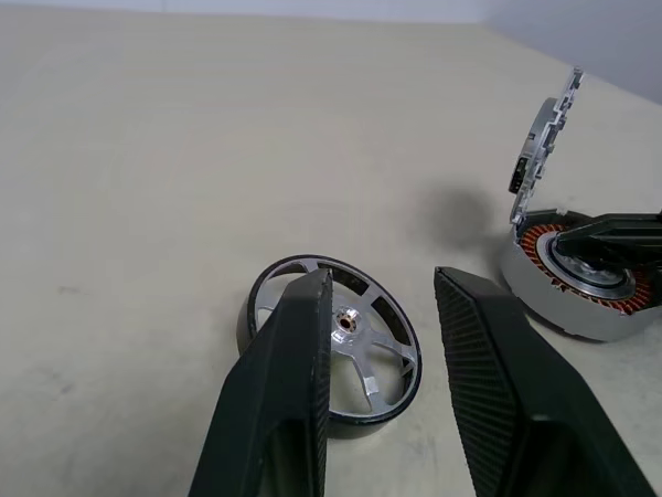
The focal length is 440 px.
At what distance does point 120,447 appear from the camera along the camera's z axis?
157 mm

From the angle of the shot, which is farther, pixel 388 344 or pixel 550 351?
pixel 388 344

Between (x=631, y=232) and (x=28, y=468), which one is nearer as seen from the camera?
(x=28, y=468)

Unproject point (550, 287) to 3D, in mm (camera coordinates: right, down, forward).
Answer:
(117, 21, 232)

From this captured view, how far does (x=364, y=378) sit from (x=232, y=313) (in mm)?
74

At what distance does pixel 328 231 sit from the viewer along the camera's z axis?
27.1cm

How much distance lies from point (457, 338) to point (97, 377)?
15.3 centimetres

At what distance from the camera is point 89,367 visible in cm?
17.9

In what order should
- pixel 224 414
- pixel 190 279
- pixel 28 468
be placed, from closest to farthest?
pixel 224 414, pixel 28 468, pixel 190 279

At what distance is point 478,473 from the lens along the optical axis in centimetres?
7.5

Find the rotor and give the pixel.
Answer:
(370, 353)

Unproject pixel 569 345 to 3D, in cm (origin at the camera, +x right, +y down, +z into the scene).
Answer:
(13.0, 5.3, 23.6)

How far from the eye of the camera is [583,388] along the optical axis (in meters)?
0.063

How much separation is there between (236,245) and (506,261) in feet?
0.516

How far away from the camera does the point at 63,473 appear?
148mm

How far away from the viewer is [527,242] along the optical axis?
10.36 inches

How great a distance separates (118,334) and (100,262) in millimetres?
49

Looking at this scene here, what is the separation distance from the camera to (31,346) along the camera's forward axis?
0.183 metres
